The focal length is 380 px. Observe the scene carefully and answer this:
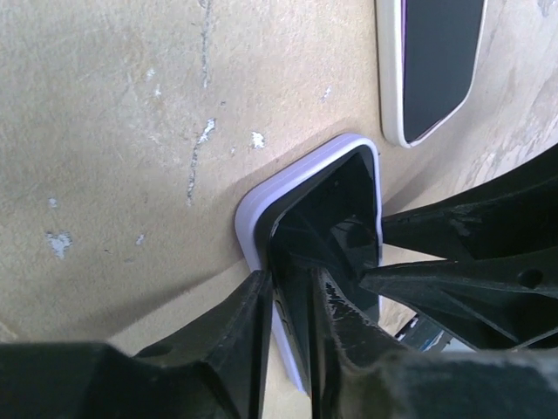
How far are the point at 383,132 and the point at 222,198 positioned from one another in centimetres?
9.6

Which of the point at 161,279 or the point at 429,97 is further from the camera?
the point at 429,97

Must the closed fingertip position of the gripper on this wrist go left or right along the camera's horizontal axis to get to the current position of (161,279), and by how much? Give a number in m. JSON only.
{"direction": "left", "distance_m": 0.046}

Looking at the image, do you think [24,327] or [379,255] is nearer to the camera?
[24,327]

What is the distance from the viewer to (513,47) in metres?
0.253

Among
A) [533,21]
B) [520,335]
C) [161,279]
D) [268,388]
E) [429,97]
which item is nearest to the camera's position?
[161,279]

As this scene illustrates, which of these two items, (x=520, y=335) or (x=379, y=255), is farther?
(x=379, y=255)

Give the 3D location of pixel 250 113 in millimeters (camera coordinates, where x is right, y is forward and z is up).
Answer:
(-10, 133, 33)

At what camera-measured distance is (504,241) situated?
0.189 meters

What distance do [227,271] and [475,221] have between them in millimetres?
125

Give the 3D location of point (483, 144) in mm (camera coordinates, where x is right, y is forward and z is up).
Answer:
(164, 287, 52)

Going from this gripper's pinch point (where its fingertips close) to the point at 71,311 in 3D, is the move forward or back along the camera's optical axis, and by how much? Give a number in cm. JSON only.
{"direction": "back", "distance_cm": 2.9}

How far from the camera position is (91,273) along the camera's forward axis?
119mm

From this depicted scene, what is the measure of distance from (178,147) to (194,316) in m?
0.072

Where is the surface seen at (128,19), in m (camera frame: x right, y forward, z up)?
(-0.038, 0.098, 0.048)

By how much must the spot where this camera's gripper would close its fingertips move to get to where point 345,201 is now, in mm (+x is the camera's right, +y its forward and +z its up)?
(26, 23, 30)

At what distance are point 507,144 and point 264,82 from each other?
0.948 ft

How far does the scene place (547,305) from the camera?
0.500ft

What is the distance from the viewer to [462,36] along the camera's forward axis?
0.181 meters

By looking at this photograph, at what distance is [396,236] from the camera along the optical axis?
206mm

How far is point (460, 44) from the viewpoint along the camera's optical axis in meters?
0.182

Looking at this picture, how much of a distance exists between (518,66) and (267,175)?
0.798ft

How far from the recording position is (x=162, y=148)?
4.63 inches

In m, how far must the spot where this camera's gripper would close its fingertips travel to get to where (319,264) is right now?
0.028

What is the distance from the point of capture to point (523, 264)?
0.473 feet

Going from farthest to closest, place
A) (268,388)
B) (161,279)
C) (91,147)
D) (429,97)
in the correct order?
(268,388) > (429,97) > (161,279) > (91,147)

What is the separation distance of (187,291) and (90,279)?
3.7 centimetres
